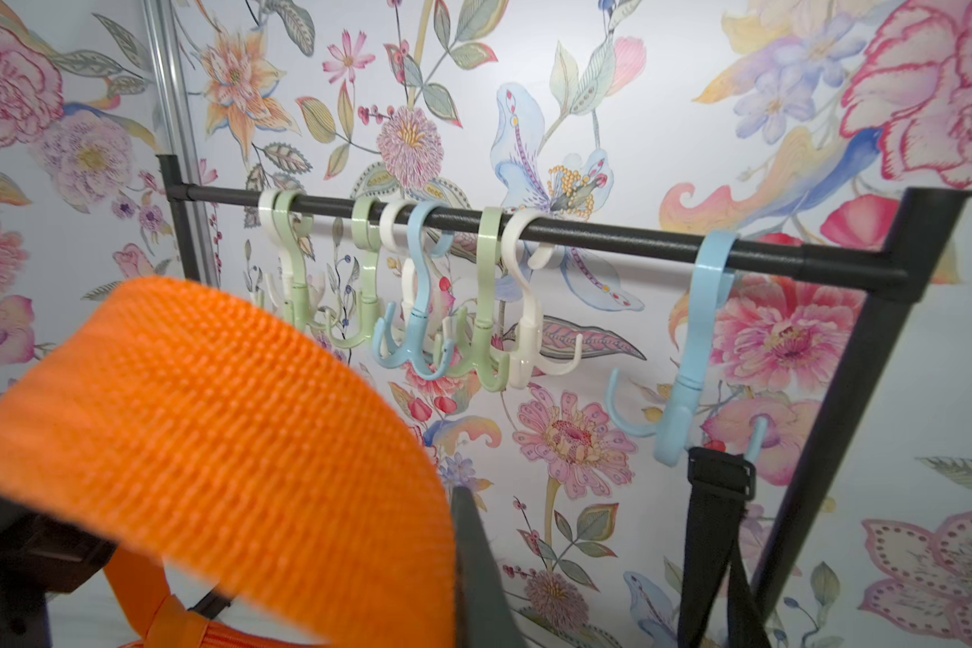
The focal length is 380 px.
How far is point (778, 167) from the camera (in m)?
0.329
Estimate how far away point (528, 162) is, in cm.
43.3
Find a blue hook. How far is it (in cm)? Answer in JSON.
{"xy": [691, 370], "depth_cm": 23.3}
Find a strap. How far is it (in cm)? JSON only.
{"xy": [212, 409], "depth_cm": 5.6}
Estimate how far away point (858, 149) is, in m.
0.303
